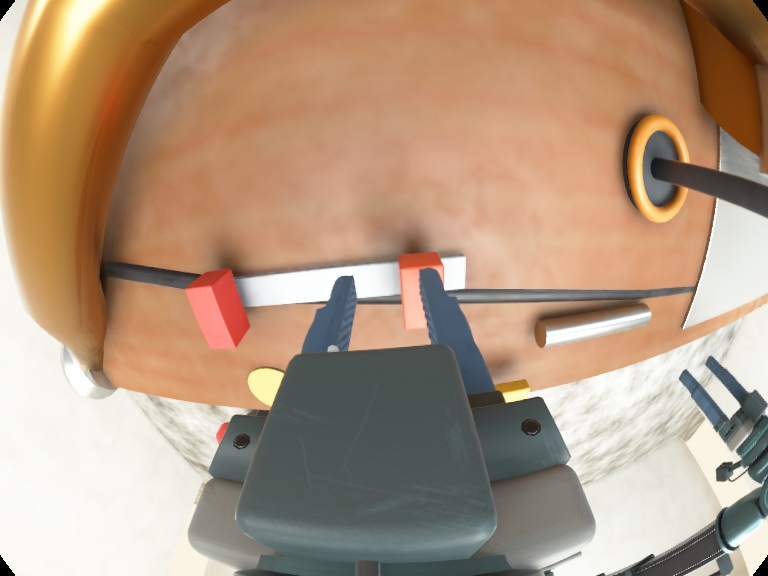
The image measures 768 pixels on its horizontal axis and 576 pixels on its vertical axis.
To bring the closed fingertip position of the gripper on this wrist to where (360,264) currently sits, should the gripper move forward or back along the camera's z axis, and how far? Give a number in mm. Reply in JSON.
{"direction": "forward", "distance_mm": 57}

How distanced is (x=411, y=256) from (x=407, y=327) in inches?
2.04

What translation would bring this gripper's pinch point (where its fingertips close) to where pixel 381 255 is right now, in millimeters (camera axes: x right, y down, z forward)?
(-4, -24, 60)

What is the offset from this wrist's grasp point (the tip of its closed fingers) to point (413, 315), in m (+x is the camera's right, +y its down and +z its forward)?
(0.019, 0.022, 0.031)

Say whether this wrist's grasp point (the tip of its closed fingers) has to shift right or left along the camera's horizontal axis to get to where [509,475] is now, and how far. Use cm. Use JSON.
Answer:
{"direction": "right", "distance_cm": 2.2}

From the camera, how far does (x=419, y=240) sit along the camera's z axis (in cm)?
22.2

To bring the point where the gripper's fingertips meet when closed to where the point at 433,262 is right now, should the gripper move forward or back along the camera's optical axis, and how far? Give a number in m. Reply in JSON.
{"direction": "forward", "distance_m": 0.019}

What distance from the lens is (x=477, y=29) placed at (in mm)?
142

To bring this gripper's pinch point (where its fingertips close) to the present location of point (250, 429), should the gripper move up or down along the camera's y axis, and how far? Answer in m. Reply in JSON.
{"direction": "down", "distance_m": 0.037}

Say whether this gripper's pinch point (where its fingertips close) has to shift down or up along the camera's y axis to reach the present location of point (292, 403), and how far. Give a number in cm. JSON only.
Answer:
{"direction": "down", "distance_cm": 2.0}

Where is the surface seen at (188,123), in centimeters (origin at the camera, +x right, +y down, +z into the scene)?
(-16.9, -14.2, 17.3)

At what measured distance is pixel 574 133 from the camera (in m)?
0.174

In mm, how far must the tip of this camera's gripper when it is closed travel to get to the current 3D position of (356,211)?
76

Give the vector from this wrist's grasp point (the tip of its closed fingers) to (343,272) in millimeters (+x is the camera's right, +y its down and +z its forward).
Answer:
(-35, -10, 58)

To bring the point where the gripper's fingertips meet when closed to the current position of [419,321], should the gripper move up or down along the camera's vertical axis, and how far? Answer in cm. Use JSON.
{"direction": "down", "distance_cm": 2.6}

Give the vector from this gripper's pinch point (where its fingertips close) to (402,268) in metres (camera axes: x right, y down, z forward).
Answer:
(0.010, -0.011, 0.016)

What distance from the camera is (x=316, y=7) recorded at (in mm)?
135

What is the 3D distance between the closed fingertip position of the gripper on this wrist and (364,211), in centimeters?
7.4
